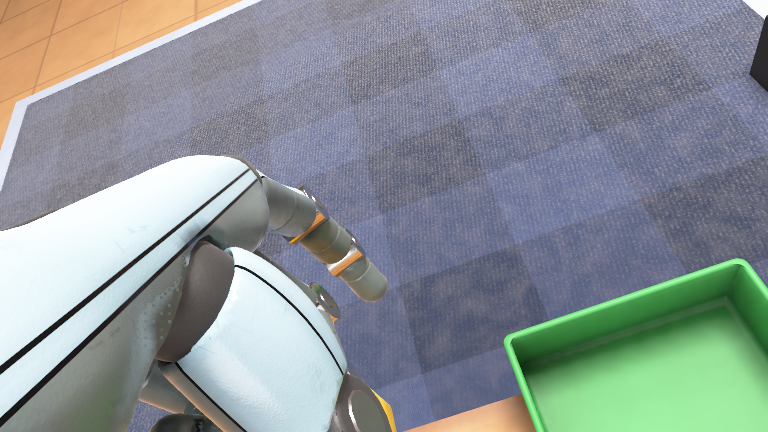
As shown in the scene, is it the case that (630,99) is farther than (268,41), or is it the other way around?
(268,41)

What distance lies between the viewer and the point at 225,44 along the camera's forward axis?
2033 millimetres

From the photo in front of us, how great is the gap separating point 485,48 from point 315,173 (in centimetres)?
61.0

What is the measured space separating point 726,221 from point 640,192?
6.62 inches

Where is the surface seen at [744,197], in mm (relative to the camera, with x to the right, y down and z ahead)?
(723, -37, 1086)

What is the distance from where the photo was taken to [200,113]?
1.840 meters

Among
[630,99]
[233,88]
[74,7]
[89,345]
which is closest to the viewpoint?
[89,345]

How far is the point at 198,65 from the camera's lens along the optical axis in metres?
2.013

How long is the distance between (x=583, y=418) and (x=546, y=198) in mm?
1050

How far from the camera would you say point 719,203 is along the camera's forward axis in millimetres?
1095

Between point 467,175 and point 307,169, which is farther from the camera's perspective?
point 307,169

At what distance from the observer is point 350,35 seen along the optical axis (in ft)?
5.946

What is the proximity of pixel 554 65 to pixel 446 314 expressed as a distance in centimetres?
75.1

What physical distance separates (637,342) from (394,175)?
1189 millimetres

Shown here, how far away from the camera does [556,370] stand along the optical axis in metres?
0.241

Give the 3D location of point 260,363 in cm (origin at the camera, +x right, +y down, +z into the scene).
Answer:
(-2.4, 2.8, 10.3)

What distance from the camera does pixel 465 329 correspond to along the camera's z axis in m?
1.120

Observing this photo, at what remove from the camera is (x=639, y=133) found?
4.086 ft

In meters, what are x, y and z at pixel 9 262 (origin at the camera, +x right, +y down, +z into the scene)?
(-0.047, 0.006, 0.068)

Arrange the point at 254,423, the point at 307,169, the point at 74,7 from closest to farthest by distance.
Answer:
the point at 254,423 < the point at 307,169 < the point at 74,7

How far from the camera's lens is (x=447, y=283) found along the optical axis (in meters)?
1.191

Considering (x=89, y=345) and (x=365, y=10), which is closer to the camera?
(x=89, y=345)

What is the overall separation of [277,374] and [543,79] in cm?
145.1
